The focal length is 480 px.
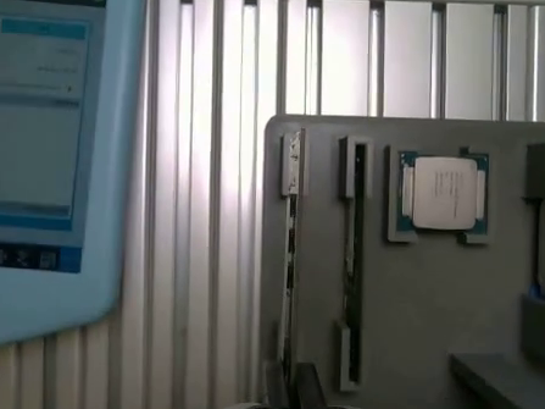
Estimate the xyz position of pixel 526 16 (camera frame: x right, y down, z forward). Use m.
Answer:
(0.162, -0.120, 0.310)

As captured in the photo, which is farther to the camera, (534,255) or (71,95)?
(534,255)

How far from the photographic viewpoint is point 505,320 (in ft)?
0.993

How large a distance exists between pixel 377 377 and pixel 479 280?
87mm

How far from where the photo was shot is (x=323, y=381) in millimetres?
294

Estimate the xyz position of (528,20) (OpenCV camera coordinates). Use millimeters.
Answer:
(164, -118, 312)

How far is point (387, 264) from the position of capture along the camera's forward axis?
298 mm

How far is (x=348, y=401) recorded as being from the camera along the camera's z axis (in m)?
0.297

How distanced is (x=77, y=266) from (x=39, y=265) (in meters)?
0.021

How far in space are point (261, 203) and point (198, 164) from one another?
4.6 centimetres

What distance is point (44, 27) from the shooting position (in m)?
0.259

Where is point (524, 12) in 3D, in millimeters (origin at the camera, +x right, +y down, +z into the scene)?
(161, -123, 310)

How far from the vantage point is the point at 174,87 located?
0.296 metres

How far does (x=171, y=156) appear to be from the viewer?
0.296 metres

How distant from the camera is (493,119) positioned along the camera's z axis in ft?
1.017

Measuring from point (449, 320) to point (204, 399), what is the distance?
6.27 inches

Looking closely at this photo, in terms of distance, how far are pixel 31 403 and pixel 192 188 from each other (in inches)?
6.56

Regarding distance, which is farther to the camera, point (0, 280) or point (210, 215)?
point (210, 215)

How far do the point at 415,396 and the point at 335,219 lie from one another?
119 mm

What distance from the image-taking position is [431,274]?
299mm

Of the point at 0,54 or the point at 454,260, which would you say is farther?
the point at 454,260
